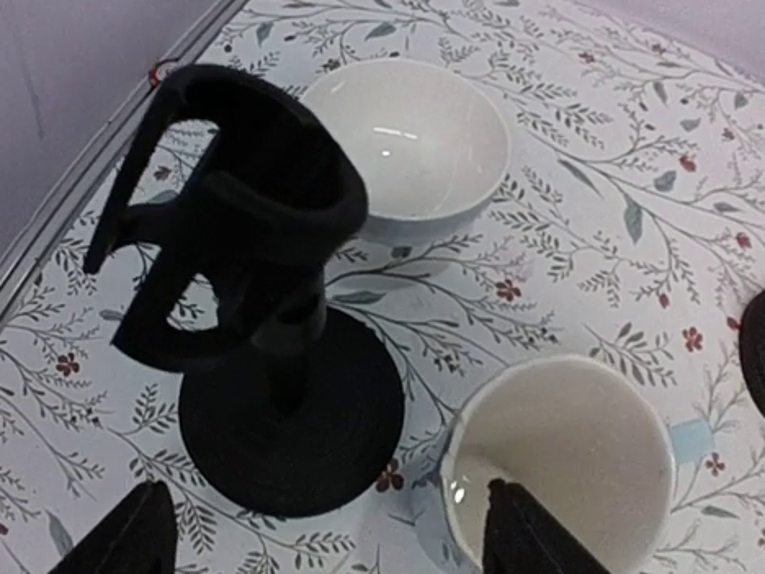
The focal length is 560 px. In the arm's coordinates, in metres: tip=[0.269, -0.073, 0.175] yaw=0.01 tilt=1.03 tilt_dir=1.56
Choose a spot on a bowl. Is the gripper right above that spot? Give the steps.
Bowl: at (406, 149)
Spot straight below the gripper: (317, 541)
Offset right in the image: about 0.050 m
Offset up in the image: about 0.212 m
Image right, in the arm's axes = (cos(yaw), sin(yaw)) = (cos(0.01), sin(0.01)) = (1.000, 0.010)
Image up, in the arm's axes = (-sin(yaw), cos(yaw)) = (-0.010, 1.000)
Move = offset right * image right + offset up * image up = 0.050 * (1.000, 0.010) + 0.212 * (-0.010, 1.000) = (0.048, 0.212) m
Target = tip + move = (0.269, -0.073) + (0.048, 0.212) = (0.317, 0.139) m
Distance to move = sqrt(0.048^2 + 0.212^2) = 0.217 m
Lined up (within 0.02 m)? 0.217 >= 0.02, so no
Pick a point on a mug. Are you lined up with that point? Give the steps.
Mug: at (561, 460)
Spot straight below the gripper: (317, 541)
Offset right in the image: about 0.083 m
Offset up in the image: about 0.020 m
Image right, in the arm's axes = (cos(yaw), sin(yaw)) = (cos(0.01), sin(0.01)) = (1.000, 0.010)
Image up, in the arm's axes = (-sin(yaw), cos(yaw)) = (-0.010, 1.000)
Move = offset right * image right + offset up * image up = 0.083 * (1.000, 0.010) + 0.020 * (-0.010, 1.000) = (0.083, 0.021) m
Target = tip + move = (0.269, -0.073) + (0.083, 0.021) = (0.352, -0.052) m
Distance to move = sqrt(0.083^2 + 0.021^2) = 0.086 m
Lined up (within 0.02 m)? 0.086 >= 0.02, so no
